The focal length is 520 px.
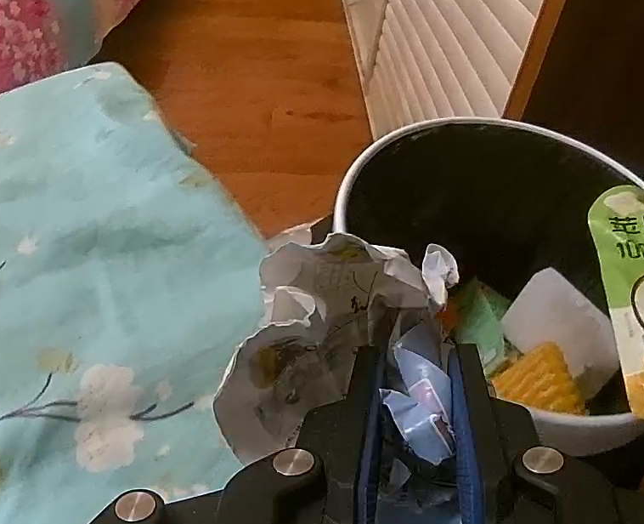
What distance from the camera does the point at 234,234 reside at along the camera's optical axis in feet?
0.82

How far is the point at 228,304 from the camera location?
0.22 metres

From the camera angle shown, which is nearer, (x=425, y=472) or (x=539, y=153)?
(x=425, y=472)

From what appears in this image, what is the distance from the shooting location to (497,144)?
270mm

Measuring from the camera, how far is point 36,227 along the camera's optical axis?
0.24 m

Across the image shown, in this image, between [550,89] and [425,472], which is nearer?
[425,472]

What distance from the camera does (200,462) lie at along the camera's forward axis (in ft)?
0.58

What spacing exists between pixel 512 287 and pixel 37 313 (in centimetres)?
25.7

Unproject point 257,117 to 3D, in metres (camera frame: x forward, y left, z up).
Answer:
(1.134, 0.147, 0.309)

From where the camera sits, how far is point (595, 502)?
0.06 m

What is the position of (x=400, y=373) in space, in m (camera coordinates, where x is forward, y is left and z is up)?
(0.115, -0.017, -0.025)

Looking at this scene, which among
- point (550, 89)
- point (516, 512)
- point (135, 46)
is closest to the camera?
point (516, 512)

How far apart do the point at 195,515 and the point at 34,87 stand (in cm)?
34.1

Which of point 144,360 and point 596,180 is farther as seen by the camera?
point 596,180

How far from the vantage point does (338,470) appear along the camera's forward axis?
3.12 inches

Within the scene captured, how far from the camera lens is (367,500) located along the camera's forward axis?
7.6 centimetres

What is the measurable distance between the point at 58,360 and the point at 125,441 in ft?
0.15

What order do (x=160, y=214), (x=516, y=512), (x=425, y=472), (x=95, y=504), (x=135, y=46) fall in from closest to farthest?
(x=516, y=512), (x=425, y=472), (x=95, y=504), (x=160, y=214), (x=135, y=46)

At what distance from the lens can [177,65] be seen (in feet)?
4.09

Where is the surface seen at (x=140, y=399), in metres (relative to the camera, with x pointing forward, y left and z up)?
(0.188, 0.069, -0.051)

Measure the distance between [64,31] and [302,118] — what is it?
0.56 metres

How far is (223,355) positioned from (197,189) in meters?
0.10

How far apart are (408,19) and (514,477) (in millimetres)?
933
